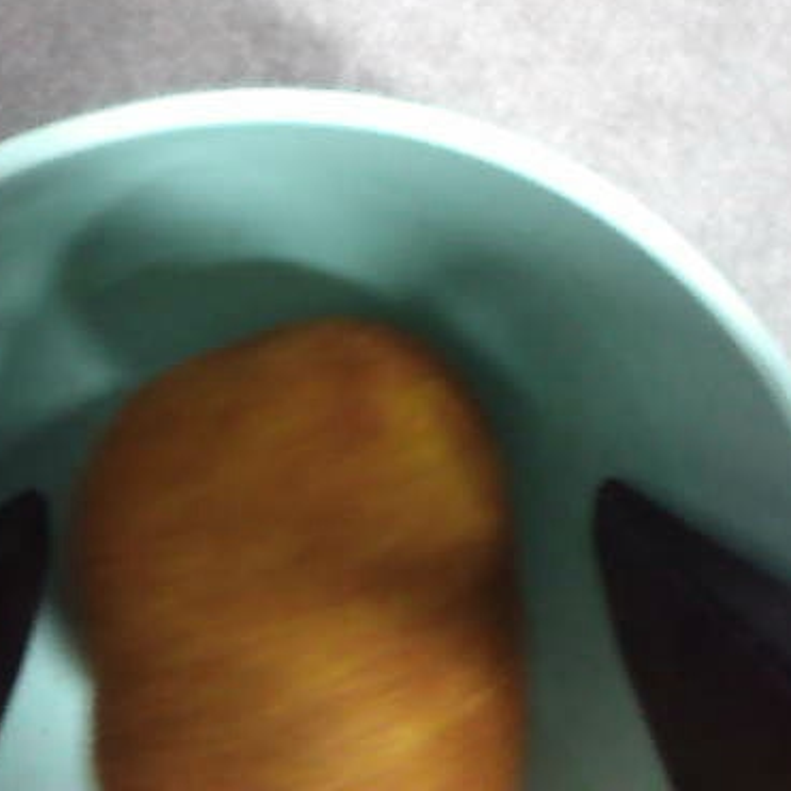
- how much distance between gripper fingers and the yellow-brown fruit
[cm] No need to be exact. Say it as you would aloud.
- Two centimetres
